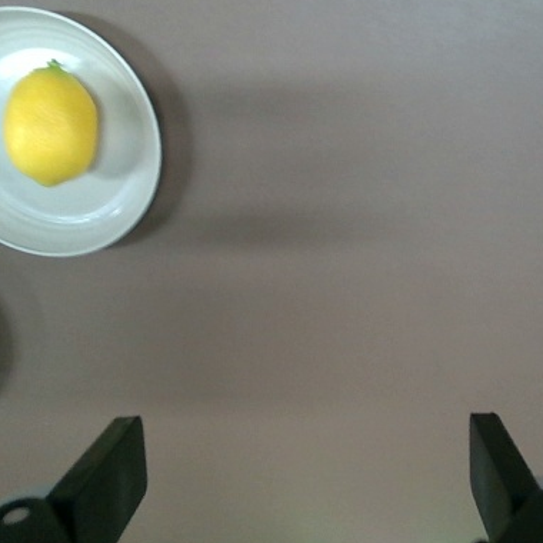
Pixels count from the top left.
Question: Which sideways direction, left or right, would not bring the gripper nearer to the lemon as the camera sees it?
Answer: right

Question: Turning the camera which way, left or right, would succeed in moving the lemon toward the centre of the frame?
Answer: left

